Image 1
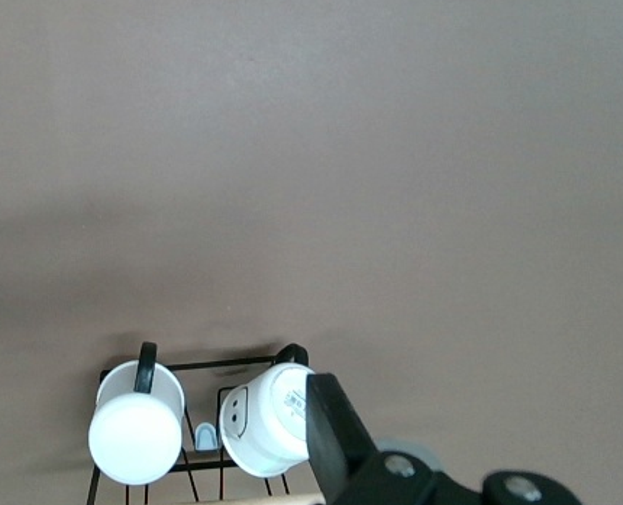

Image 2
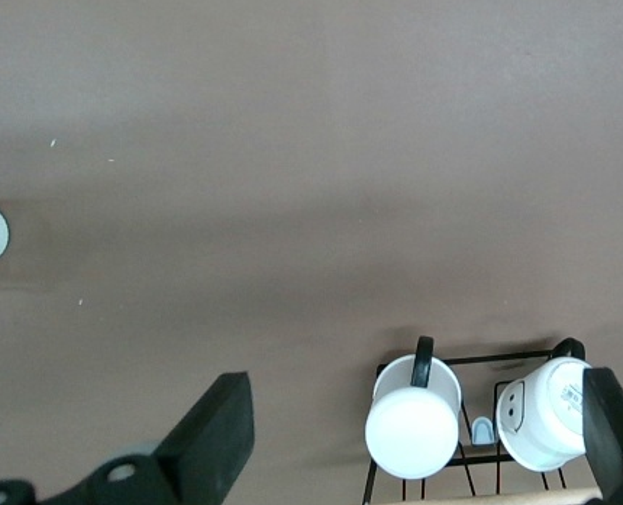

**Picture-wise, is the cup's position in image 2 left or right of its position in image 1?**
right

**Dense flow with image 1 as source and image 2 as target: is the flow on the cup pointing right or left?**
right

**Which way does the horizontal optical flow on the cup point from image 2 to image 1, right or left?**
left

